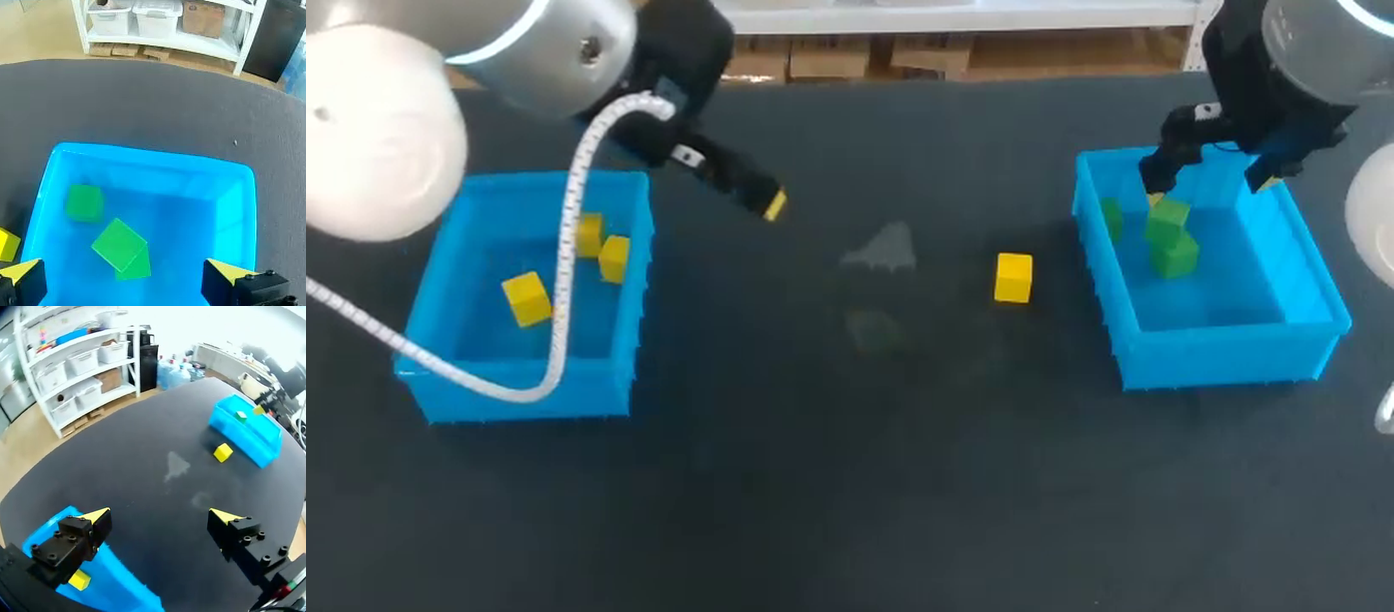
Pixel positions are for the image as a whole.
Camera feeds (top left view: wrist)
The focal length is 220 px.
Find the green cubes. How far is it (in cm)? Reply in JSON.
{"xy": [120, 247], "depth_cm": 14.8}
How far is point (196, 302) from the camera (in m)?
0.183
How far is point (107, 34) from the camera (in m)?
1.217
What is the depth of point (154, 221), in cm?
21.4
